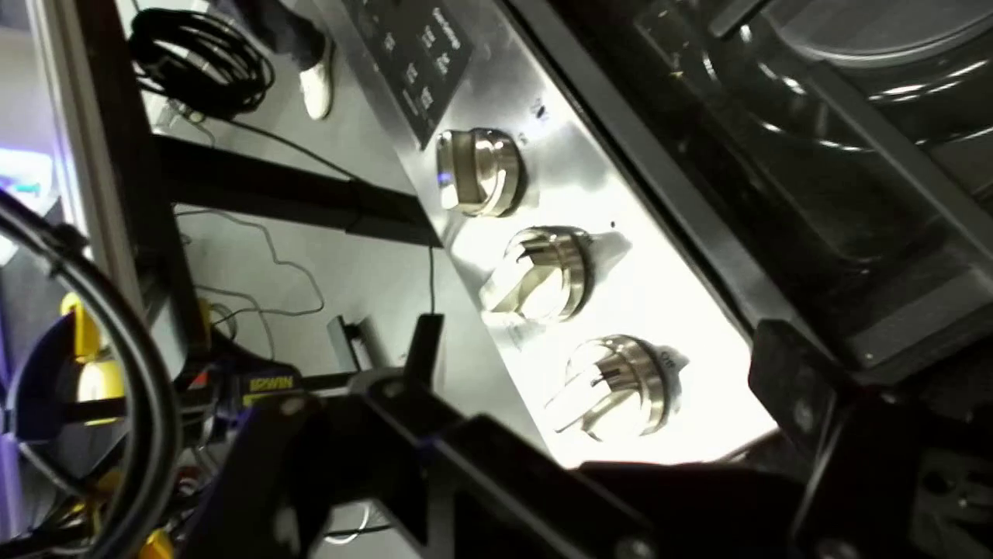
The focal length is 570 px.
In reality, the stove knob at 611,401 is 4.8 cm wide.
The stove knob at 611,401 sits 25.1 cm from the camera.
